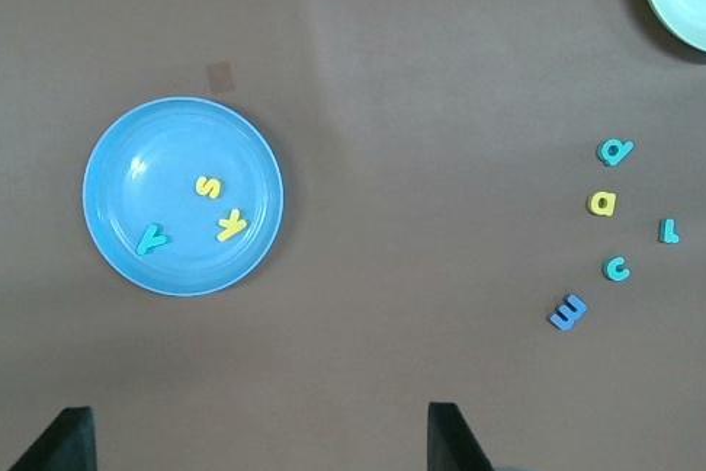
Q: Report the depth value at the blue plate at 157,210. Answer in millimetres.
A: 576 millimetres
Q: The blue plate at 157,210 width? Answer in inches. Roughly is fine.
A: 8 inches
